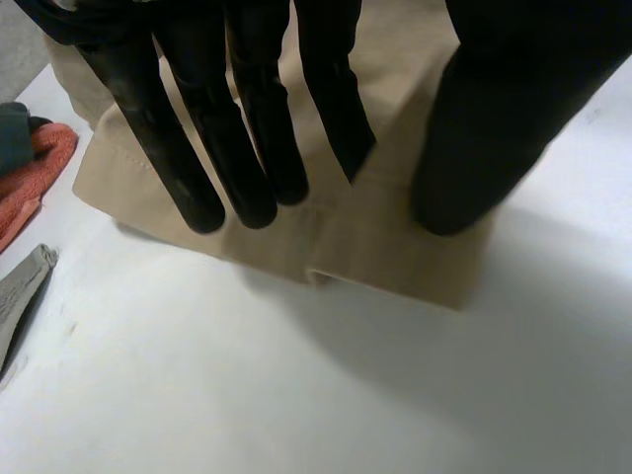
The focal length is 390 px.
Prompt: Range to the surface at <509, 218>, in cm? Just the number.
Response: 12.0

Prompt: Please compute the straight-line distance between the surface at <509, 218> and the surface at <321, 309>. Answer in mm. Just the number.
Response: 67

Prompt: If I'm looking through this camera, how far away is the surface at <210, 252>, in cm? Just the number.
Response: 17.3

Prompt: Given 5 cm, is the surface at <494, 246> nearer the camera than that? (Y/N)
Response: N.

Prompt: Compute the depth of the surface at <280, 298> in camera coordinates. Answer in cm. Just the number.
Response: 14.3

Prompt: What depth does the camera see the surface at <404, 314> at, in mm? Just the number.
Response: 120

